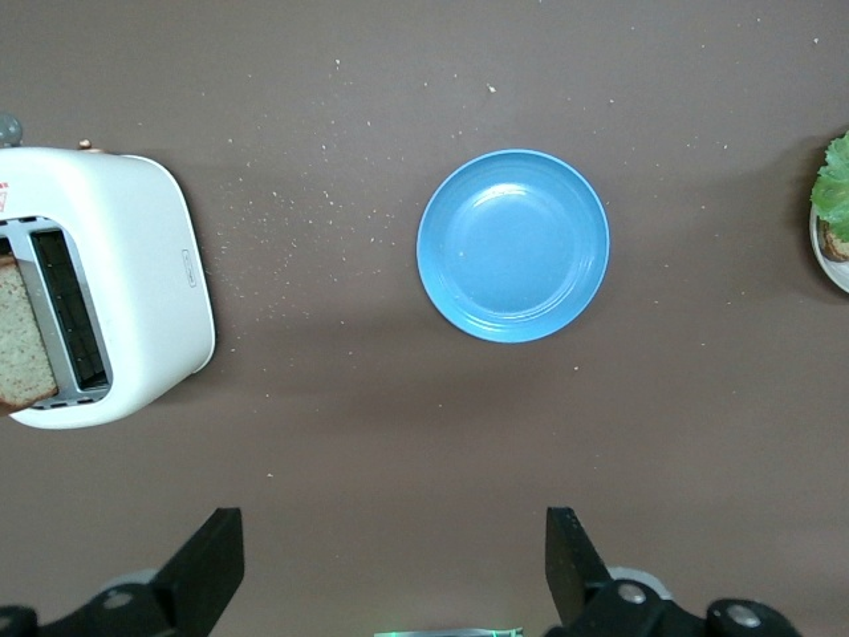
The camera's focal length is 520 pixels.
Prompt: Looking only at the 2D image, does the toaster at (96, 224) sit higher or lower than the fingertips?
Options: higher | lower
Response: higher

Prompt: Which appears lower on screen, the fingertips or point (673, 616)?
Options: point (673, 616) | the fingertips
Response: point (673, 616)

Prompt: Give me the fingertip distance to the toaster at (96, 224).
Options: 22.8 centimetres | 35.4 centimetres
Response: 35.4 centimetres

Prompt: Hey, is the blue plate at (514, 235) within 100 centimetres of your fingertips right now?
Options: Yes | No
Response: Yes

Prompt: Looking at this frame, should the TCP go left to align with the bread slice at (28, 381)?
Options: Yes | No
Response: Yes

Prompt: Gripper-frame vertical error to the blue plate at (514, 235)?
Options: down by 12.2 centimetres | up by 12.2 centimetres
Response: up by 12.2 centimetres

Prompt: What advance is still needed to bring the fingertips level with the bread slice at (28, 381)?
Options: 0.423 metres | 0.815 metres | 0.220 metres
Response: 0.220 metres

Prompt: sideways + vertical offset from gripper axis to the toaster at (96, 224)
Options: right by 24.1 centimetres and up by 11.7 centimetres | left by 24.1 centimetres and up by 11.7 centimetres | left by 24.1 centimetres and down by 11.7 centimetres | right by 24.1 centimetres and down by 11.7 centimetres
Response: left by 24.1 centimetres and up by 11.7 centimetres

